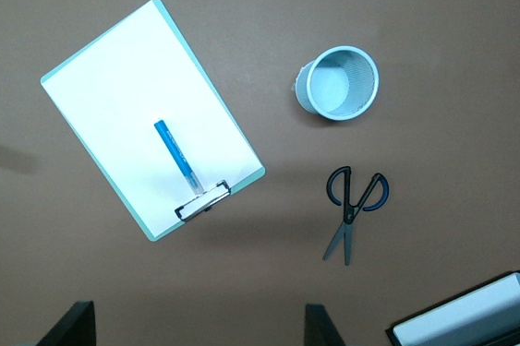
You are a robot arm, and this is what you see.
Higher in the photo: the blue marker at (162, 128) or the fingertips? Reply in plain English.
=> In the photo, the blue marker at (162, 128) appears higher than the fingertips.
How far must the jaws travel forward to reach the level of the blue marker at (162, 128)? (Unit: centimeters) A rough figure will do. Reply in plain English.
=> Around 39 centimeters to go.
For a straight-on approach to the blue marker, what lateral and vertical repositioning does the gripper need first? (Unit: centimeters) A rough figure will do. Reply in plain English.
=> Correction is 8 centimeters to the left and 10 centimeters up.
